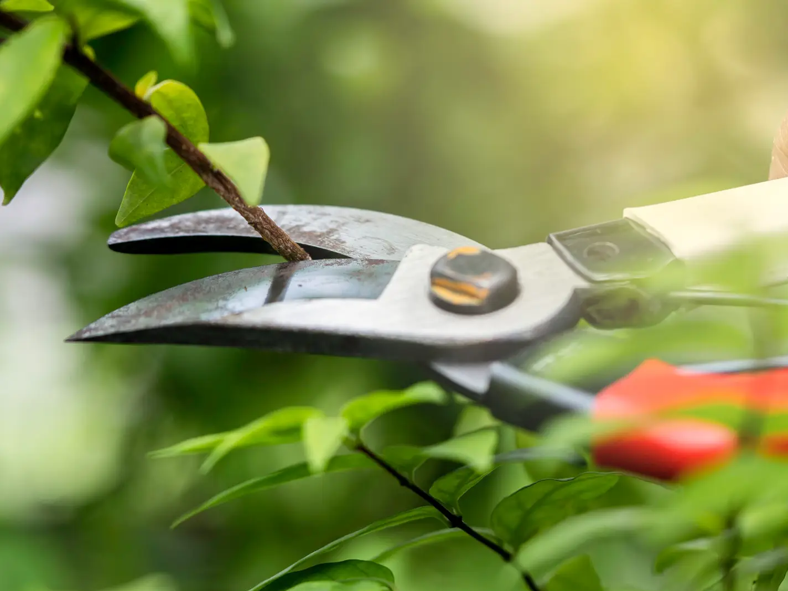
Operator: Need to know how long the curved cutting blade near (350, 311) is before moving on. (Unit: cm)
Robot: Approx. 9.1cm.
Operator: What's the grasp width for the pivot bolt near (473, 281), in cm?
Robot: Approx. 1.6cm.
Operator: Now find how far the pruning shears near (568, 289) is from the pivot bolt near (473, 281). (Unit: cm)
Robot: Approx. 1.9cm.
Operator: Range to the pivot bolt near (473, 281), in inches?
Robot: Approx. 9.2in.
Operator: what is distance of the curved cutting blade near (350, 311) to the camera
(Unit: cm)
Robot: Approx. 22.9cm.
